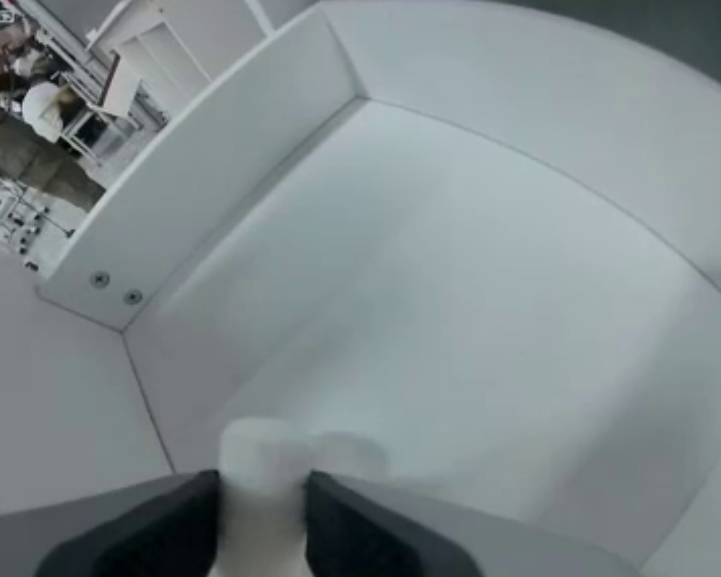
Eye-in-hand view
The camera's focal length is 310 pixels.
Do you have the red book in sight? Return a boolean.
False
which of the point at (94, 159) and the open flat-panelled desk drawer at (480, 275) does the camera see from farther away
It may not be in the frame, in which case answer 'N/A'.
The point at (94, 159)
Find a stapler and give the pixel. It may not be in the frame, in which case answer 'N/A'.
N/A
